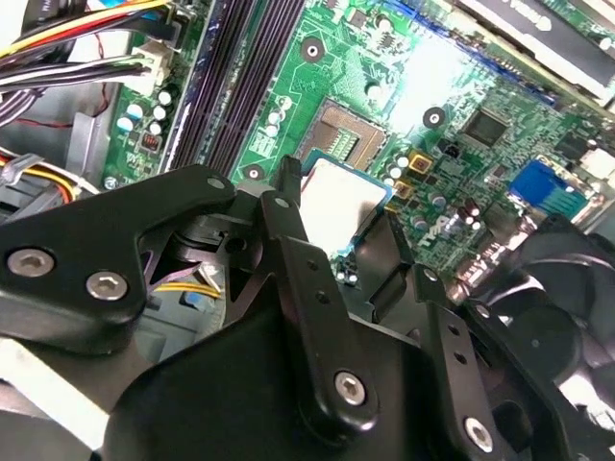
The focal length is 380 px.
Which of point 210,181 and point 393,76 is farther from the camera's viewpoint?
point 393,76

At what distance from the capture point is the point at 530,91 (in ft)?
0.642

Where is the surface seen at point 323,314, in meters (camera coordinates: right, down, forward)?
(0.003, 0.017, 0.075)

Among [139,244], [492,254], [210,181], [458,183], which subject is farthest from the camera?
[492,254]

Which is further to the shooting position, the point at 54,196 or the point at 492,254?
the point at 492,254

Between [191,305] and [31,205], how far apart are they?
0.457 ft

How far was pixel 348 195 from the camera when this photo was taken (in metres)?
0.147

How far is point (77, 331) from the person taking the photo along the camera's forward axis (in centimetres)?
6.0

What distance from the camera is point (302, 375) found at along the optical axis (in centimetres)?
6.5

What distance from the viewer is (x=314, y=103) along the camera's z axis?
0.202m

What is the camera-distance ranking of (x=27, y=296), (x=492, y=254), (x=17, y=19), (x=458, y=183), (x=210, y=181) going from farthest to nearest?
(x=492, y=254) > (x=458, y=183) > (x=17, y=19) > (x=210, y=181) > (x=27, y=296)

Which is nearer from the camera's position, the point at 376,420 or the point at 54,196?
the point at 376,420

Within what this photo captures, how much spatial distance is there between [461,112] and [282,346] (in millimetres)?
182

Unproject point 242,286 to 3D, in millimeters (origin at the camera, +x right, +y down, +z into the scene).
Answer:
(-18, 17, 109)

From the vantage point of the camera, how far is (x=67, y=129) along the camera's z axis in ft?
0.719

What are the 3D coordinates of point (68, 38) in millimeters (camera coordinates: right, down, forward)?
(-86, -68, 136)

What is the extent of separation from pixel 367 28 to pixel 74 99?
0.534ft

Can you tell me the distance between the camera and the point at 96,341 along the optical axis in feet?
0.202

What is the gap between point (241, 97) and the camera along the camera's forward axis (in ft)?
0.644

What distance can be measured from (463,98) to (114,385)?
8.08 inches

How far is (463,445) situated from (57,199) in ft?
0.713

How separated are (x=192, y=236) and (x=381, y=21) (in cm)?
14.2

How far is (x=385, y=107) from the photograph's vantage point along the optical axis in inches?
8.02
